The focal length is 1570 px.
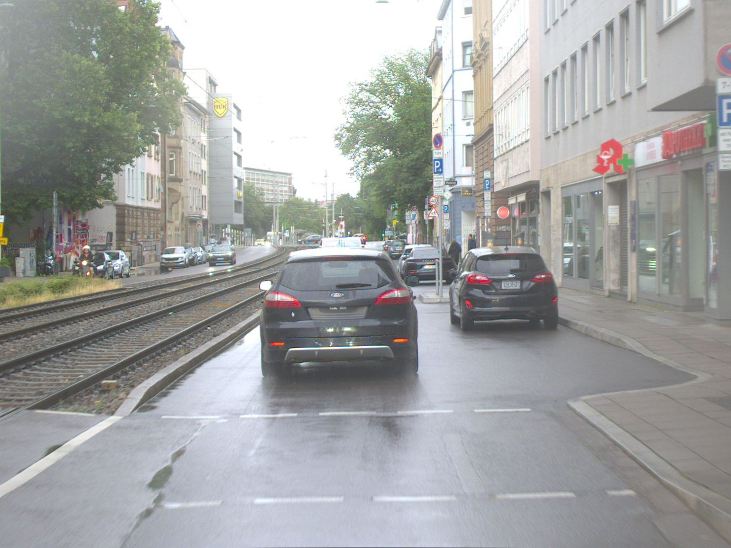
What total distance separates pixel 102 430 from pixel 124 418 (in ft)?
3.17

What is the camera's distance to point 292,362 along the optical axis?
1681 centimetres

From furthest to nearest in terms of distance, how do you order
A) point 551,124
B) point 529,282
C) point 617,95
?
1. point 551,124
2. point 617,95
3. point 529,282

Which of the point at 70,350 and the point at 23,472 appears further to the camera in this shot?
the point at 70,350

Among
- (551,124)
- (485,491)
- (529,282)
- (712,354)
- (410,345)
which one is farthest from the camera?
(551,124)

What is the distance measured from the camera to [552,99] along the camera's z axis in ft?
168

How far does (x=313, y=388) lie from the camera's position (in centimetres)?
1641

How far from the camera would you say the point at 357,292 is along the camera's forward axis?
16.7 metres

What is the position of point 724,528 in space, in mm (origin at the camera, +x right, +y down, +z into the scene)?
(1860, 1309, 8105)

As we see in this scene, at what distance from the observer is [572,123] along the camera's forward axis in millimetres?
47486

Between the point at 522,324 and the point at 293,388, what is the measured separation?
456 inches

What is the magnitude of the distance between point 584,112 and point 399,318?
2842 centimetres

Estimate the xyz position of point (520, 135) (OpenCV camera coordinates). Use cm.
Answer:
(591, -525, 5982)

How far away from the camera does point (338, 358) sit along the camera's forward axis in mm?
17396

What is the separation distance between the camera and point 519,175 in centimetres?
5914

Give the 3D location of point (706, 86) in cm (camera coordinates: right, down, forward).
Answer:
(469, -256, 2152)

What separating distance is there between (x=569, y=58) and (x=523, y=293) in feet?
72.9

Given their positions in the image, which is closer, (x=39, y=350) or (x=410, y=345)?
(x=410, y=345)

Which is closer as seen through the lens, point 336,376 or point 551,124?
point 336,376

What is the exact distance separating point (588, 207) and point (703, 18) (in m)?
21.6

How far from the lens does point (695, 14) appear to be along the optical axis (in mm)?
21997

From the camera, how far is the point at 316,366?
16.9 meters

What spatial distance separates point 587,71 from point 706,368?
1067 inches
